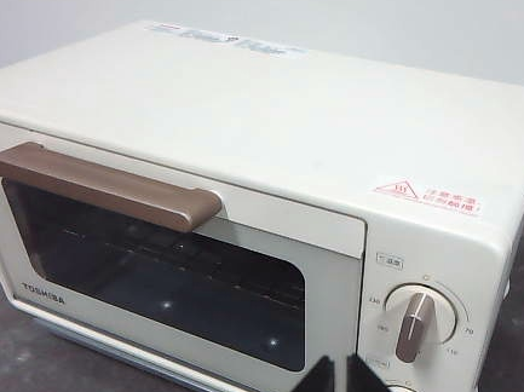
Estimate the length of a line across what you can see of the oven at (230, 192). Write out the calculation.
Actual span ≈ 27.0 cm
Endpoints: (197, 388), (257, 42)
Span in the image = sqrt((257 - 197)^2 + (388 - 42)^2) = 351 px
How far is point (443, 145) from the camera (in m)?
0.306
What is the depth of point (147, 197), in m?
0.275
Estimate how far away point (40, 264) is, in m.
0.408
